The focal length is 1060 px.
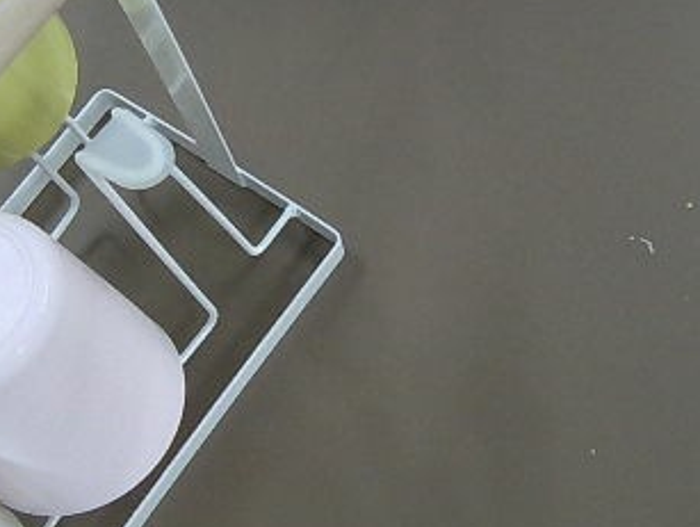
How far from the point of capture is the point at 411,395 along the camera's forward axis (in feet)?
1.396

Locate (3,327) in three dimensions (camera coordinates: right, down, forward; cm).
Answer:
(-8.9, 1.7, 27.9)

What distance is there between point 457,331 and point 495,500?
0.070 meters

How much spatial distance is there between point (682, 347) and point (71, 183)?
10.60 inches

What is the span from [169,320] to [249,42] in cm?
13.5

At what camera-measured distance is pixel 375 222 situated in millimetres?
454

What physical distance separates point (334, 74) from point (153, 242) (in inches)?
6.10

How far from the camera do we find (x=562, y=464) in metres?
0.411

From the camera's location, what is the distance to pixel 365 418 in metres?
0.424

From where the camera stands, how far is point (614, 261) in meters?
0.438

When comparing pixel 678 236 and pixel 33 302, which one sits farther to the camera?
pixel 678 236

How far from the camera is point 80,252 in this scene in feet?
1.512

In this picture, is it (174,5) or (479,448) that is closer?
(479,448)

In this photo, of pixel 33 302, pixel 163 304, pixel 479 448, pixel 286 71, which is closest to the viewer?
pixel 33 302

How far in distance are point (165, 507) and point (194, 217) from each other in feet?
0.404

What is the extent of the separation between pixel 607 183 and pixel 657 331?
0.069 meters

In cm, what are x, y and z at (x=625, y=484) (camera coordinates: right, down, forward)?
(10.7, 8.6, 40.5)

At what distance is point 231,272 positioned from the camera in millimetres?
451

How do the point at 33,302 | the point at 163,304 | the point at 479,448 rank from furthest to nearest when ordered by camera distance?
the point at 163,304
the point at 479,448
the point at 33,302

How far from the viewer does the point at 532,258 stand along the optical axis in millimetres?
442

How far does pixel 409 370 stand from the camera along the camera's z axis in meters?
0.429

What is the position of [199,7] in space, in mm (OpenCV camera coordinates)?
(-69, -118, 499)

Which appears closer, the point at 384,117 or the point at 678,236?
the point at 678,236
